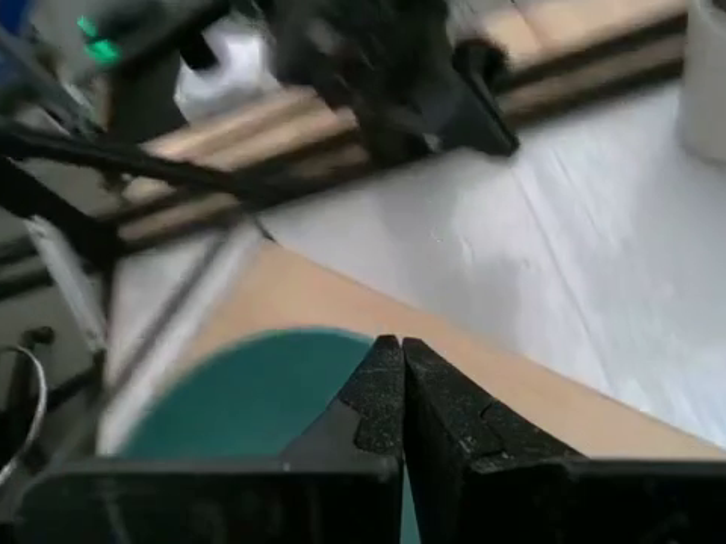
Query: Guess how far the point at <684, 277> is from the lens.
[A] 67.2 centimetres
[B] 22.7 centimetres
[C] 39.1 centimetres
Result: C
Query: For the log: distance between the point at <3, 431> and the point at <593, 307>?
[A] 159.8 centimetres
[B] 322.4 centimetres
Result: A
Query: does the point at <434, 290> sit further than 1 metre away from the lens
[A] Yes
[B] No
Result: B
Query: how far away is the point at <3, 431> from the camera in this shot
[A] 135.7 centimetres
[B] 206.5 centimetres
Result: A
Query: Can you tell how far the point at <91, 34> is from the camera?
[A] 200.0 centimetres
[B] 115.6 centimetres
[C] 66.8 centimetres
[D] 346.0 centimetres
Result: C
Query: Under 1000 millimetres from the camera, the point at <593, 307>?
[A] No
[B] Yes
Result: B
